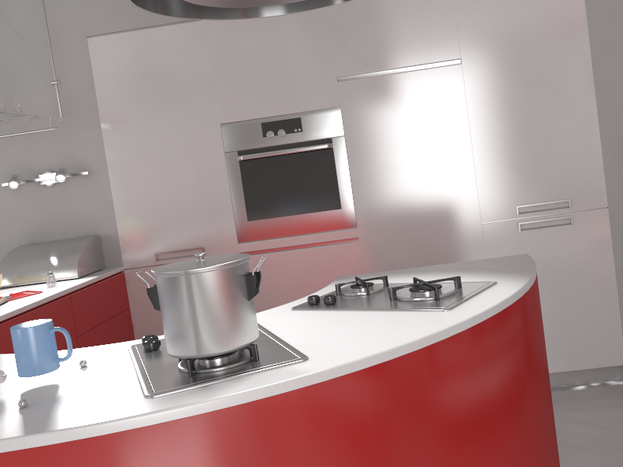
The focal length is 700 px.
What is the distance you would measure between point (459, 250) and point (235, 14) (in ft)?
6.27

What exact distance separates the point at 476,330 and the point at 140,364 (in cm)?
70

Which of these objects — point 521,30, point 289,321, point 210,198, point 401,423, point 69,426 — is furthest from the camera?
point 210,198

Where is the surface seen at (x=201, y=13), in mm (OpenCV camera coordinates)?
(-282, -564, 1787)

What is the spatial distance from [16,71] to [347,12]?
1.68 metres

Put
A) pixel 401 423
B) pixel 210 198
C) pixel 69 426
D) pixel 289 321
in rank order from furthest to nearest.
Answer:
1. pixel 210 198
2. pixel 289 321
3. pixel 401 423
4. pixel 69 426

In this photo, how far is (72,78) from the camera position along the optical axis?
11.5 ft

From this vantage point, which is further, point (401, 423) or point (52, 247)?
point (52, 247)

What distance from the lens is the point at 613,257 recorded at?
3.30 m

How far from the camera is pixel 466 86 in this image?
3.29 metres

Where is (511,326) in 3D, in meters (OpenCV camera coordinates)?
(0.46, 0.21, 1.60)

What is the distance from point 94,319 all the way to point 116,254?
1.56 ft

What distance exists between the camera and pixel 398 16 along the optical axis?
3.29m

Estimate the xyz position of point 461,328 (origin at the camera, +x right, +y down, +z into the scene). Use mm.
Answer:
(308, 196, 1430)

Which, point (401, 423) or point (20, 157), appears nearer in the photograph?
point (401, 423)

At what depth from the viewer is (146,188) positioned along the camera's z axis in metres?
3.52

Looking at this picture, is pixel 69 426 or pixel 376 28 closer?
pixel 69 426

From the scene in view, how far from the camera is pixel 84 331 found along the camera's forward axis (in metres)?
3.07

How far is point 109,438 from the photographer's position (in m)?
1.13

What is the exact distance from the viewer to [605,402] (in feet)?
10.4

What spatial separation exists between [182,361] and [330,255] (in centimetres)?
209

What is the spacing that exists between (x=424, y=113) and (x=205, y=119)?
1.07 m

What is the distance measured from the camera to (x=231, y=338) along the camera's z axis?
51.1 inches
